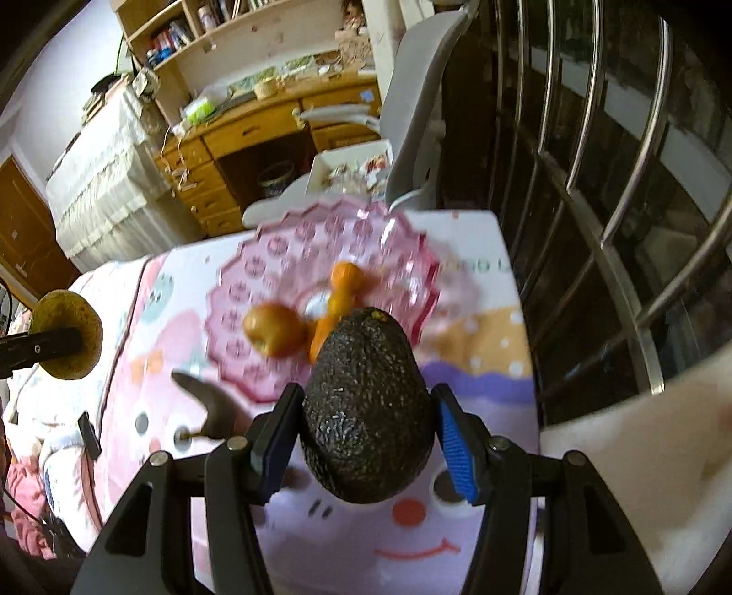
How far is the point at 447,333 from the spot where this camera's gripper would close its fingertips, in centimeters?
20.4

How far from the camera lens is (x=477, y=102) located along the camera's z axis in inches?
21.17

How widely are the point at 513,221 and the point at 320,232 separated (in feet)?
1.614

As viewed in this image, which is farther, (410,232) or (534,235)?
(534,235)

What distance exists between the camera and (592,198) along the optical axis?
27.4 centimetres

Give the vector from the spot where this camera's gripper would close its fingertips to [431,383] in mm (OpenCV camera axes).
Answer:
(68, 37, 159)

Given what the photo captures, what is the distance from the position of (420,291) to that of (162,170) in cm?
150.9

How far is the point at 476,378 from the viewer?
280 millimetres

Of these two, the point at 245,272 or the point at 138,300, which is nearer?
the point at 245,272

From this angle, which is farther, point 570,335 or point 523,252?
point 523,252

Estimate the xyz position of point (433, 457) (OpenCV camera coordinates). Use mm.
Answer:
(66, 143, 250)

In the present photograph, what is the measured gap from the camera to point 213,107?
953mm

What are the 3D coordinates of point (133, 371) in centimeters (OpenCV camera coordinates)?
(-43.0, 10.4, 37.6)

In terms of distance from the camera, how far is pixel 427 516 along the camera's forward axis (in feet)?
0.719

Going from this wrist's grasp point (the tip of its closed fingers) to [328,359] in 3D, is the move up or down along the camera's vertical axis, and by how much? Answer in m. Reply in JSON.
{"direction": "up", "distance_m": 0.019}

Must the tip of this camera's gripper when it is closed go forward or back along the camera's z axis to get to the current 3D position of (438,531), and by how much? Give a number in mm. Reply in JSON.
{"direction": "forward", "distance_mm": 79}

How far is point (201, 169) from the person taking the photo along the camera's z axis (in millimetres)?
1056

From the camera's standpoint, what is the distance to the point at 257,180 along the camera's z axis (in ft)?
4.635

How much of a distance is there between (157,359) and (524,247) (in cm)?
77.4

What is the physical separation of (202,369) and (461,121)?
81.8 centimetres

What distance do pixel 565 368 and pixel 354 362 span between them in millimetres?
458

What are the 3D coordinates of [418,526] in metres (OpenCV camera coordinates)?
(0.050, 0.208, 0.215)

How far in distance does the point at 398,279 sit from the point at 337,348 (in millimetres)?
223

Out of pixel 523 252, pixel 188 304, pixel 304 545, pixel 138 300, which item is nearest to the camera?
pixel 304 545

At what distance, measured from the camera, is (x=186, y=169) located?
3.402 feet

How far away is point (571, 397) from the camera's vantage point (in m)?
0.366

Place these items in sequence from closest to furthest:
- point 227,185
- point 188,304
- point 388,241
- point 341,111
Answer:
point 388,241 → point 188,304 → point 341,111 → point 227,185
